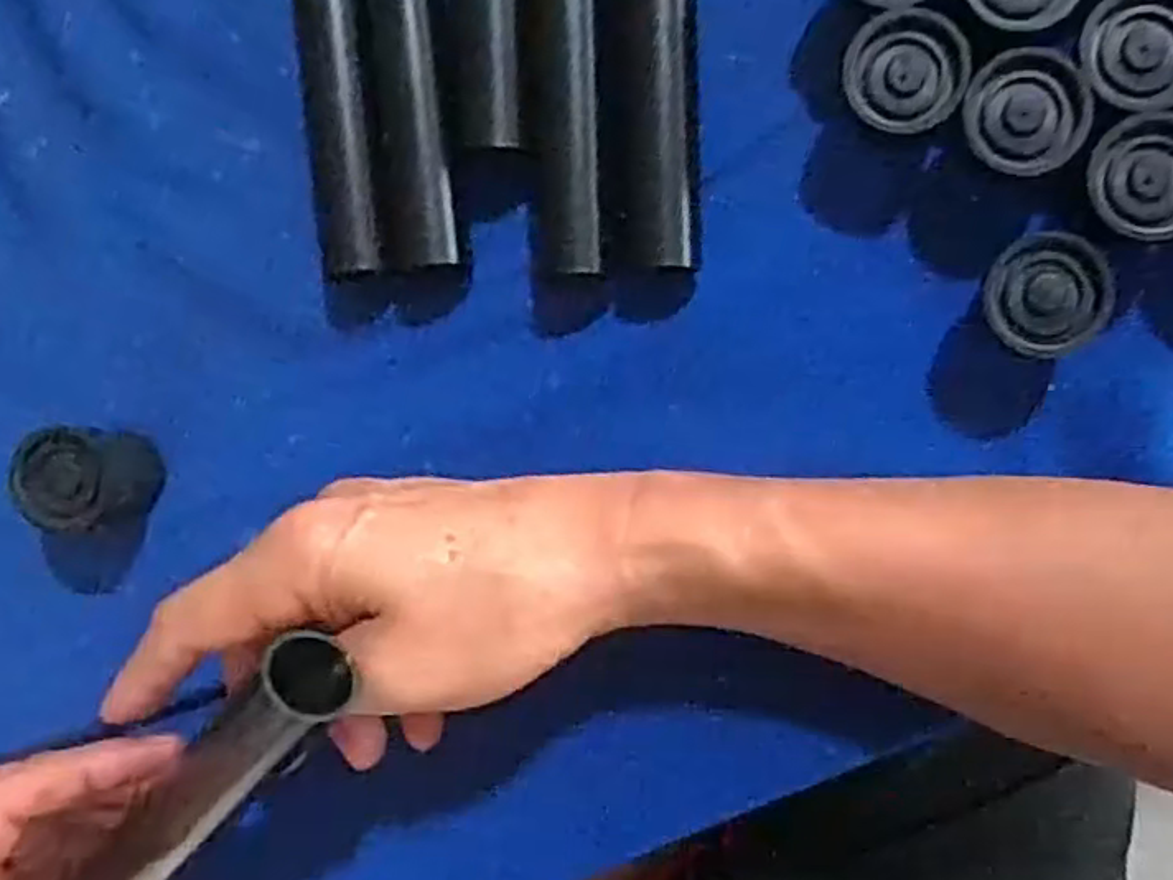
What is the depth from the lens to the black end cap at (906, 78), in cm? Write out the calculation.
Edge pixels: (840, 69), (972, 69)
True size parallel to the image plane ≈ 4.0 cm
Size in pixels = 972 − 840 = 132 px
Focal length ≈ 980 px
Distance = focal length × true size / size in pixels = 980 × 4.0 / 132 = 29.7 cm
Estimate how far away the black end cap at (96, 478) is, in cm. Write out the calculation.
Edge pixels: (7, 479), (165, 478)
True size parallel to the image plane ≈ 5.5 cm
Size in pixels = √((165 − 7)² + (479 − 478)²) = 158 px
Distance = focal length × true size / size in pixels = 980 × 5.5 / 158 = 34.1 cm
